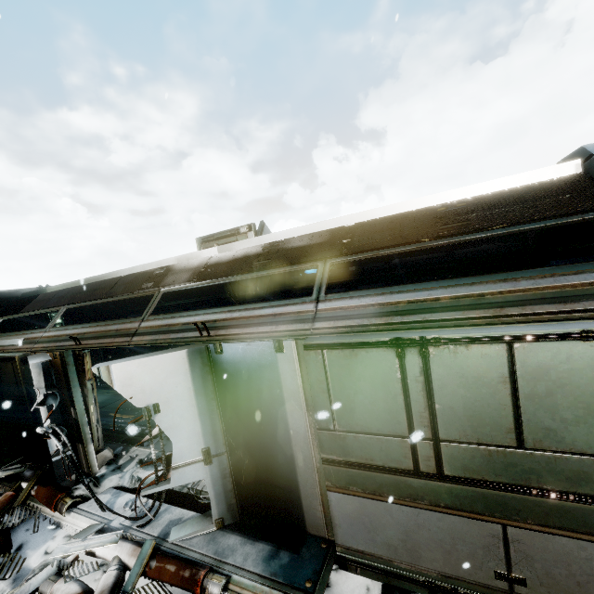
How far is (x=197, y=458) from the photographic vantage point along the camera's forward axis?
13.9ft

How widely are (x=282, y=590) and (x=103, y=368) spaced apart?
3.41 metres

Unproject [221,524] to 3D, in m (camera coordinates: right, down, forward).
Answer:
(-1.11, 3.34, 4.35)

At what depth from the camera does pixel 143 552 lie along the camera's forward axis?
4.07 metres

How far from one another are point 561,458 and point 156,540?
515 centimetres

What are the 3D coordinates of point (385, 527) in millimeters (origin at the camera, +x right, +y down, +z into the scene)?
(1000, 2601, 3350)

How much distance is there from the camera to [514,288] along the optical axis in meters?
2.98

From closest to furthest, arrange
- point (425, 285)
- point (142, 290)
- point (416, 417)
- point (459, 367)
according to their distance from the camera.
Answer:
point (459, 367)
point (416, 417)
point (425, 285)
point (142, 290)

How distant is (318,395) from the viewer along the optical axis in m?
3.48

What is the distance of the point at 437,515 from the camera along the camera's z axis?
3.08 metres

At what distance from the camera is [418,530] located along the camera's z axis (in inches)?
126

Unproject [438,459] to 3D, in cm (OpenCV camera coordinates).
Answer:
(143, 164, 299)

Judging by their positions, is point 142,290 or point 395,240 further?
point 142,290

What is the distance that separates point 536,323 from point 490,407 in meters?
0.87

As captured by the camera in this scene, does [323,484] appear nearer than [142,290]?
Yes

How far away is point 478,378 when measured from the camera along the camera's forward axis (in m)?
2.73

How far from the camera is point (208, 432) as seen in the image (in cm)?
425

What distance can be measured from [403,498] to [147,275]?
26.1 ft

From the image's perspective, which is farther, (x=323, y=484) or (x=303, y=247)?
(x=303, y=247)

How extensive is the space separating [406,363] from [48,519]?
7039mm

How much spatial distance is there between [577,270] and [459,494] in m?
2.45

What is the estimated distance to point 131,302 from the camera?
1515cm

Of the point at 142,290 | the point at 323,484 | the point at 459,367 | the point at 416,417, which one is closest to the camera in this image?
the point at 459,367
